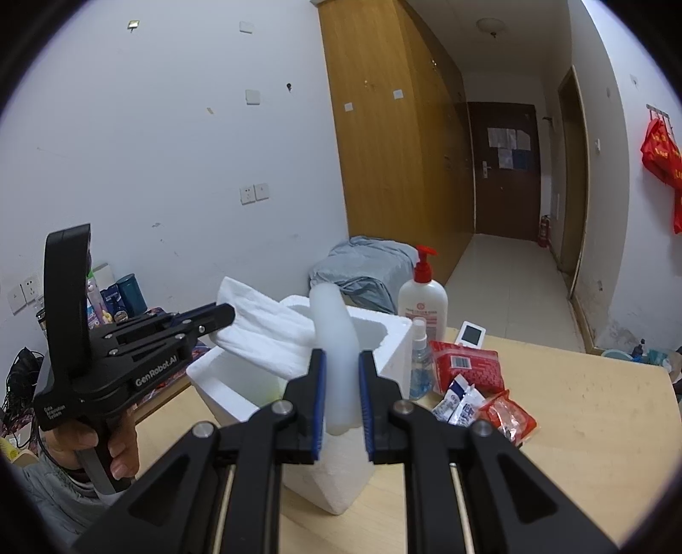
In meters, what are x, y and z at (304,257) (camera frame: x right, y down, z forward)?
(-0.227, -0.195, 1.561)

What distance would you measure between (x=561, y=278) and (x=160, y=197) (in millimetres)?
3258

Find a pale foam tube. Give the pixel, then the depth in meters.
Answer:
[337,341], 0.135 meters

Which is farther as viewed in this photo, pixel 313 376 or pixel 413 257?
pixel 413 257

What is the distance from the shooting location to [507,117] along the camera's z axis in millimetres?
2514

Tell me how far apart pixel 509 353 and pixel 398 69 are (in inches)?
64.34

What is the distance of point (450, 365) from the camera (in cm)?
32.8

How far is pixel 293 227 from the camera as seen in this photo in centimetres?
145.1

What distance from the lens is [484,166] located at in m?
3.08

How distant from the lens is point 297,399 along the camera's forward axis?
83 mm

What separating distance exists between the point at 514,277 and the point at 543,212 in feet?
5.40

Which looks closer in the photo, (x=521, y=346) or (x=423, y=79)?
(x=521, y=346)

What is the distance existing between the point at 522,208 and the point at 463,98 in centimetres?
177.7

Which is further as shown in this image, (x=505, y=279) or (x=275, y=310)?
(x=505, y=279)

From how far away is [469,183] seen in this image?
2928 mm

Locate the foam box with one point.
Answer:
(384, 337)

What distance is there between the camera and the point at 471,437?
62mm

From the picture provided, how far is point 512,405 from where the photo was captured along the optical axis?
27.4cm

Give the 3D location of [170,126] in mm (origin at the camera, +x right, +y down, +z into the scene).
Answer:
(-710, -676, 746)
